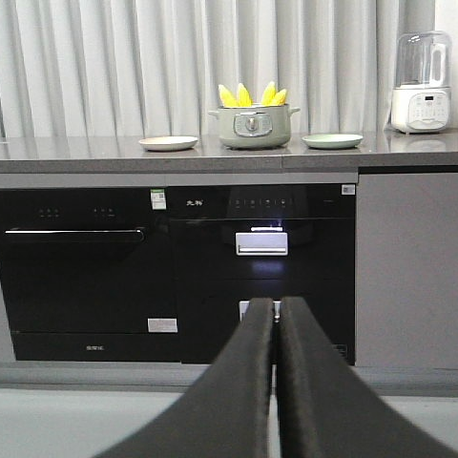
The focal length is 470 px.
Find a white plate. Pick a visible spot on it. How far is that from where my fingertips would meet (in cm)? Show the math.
Where the fingertips would meet: pixel (278, 332), depth ≈ 12.0 cm
White plate: pixel (346, 138), depth ≈ 158.7 cm
Forward = object depth − fingertip depth = 158.7 − 12.0 = 146.7 cm
Right of the fingertips ≈ 23.1 cm
Down from the fingertips ≈ -28.3 cm
Total distance = √(forward² + right² + down²) = √(146.7² + 23.1² + (-28.3)²) = 151.2 cm
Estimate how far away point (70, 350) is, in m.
1.65
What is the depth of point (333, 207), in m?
1.45
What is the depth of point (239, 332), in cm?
9.7
